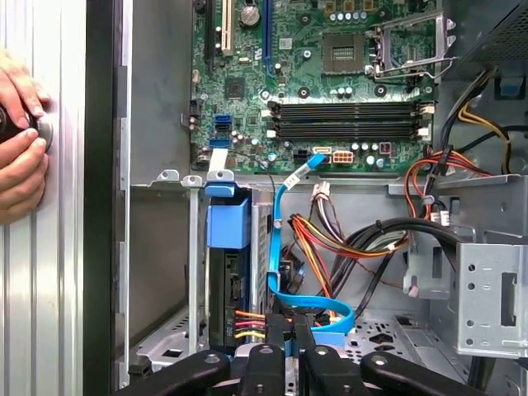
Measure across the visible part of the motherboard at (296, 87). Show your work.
True size: about 24.4 cm
Endpoints: (191, 87), (435, 87)
Size in pixels = 435 - 191 = 244 px
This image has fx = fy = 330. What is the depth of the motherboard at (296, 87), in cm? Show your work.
Distance = focal length * true size / size in pixels = 330 * 24.4 / 244 = 33.0 cm
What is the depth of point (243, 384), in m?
0.09
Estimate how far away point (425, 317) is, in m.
0.32
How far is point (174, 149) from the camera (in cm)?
32.0
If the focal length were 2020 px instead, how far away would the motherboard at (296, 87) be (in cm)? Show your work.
Distance = focal length * true size / size in pixels = 2020 * 24.4 / 244 = 202.0 cm
